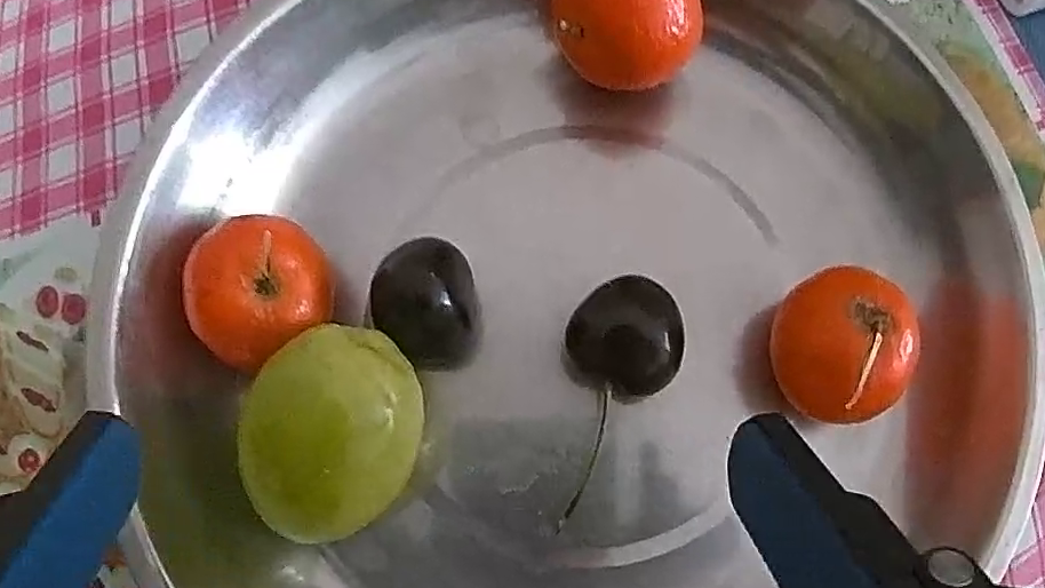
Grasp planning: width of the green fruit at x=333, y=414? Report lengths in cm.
Just about 3.8 cm.
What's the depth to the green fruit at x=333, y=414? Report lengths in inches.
Around 5.3 in.
